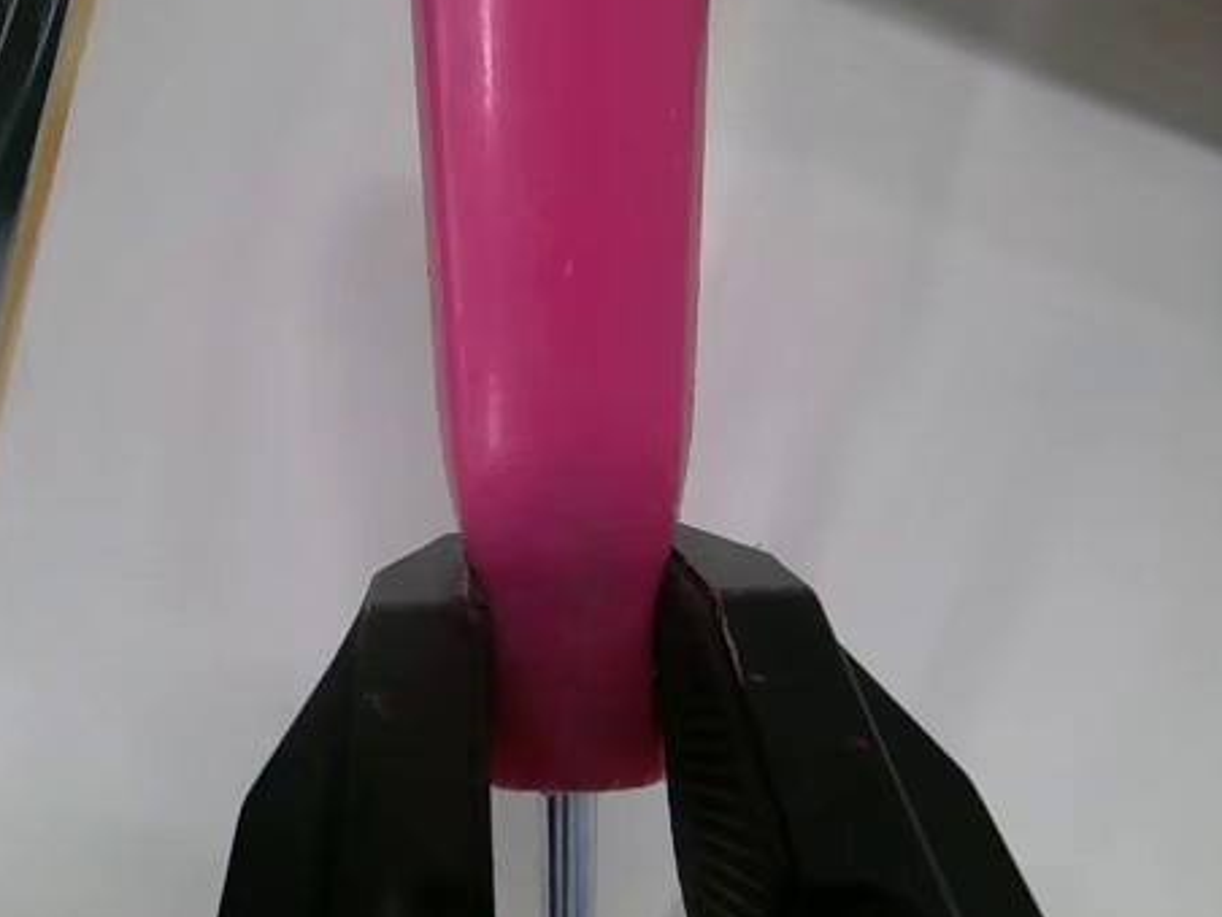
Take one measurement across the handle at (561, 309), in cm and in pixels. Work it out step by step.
Physical size ≈ 2.0 cm
Edge pixels: (436, 309), (696, 309)
Size in the image = 696 − 436 = 260 px
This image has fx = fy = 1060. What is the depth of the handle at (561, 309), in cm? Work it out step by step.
Depth = focal length × physical size / size in the image = 1060 × 2.0 / 260 = 8.2 cm
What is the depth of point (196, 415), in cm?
12.8
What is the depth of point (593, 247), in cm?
7.6
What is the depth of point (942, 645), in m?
0.13
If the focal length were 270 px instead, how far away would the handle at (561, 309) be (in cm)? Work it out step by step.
Depth = focal length × physical size / size in the image = 270 × 2.0 / 260 = 2.1 cm
